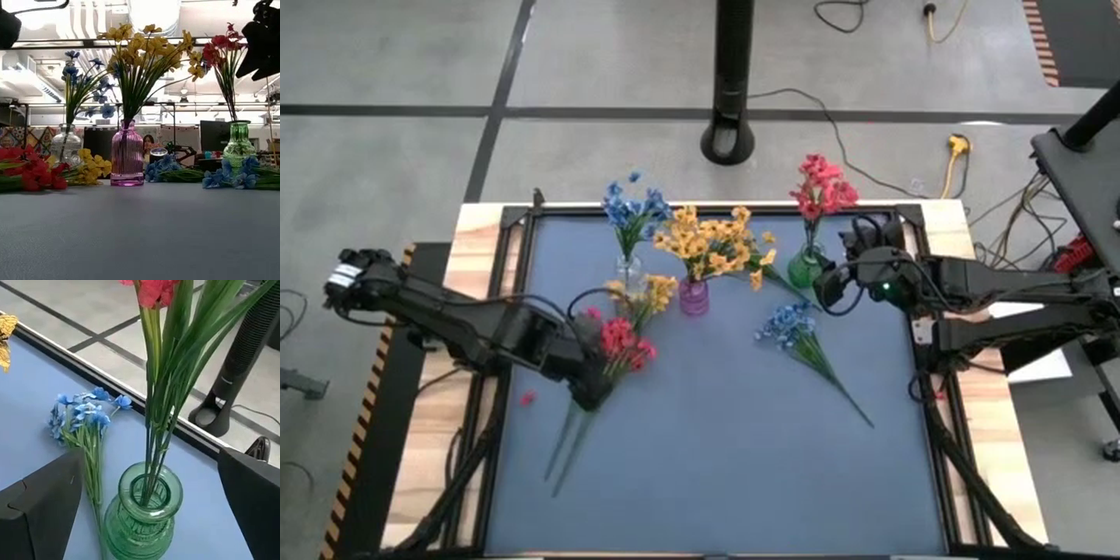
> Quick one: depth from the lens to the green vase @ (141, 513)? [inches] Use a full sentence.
The camera is separated from the green vase @ (141, 513) by 7.1 inches.
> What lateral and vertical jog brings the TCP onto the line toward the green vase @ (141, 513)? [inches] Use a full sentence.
Aiming the tool tip at the green vase @ (141, 513) without moving forward requires 0.2 inches left and 2.8 inches down.
